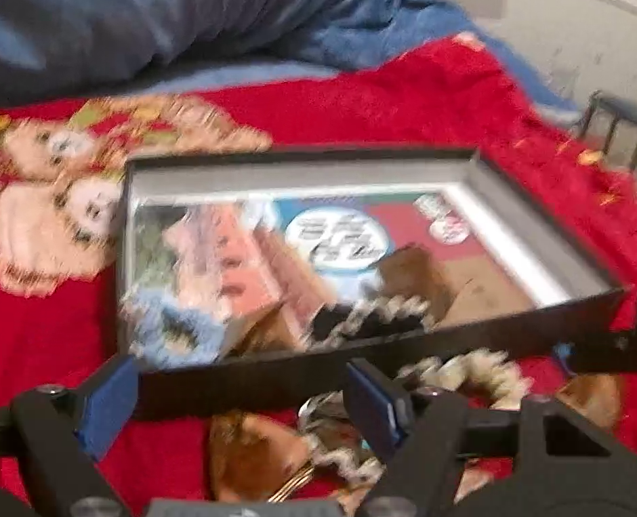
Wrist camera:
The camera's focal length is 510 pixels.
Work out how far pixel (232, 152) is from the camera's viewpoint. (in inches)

15.4 inches

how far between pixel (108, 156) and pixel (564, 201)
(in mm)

465 millimetres

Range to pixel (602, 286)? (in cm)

32.5 centimetres

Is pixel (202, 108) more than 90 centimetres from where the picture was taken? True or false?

False

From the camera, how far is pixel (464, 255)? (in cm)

37.3 centimetres

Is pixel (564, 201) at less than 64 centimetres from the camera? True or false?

True

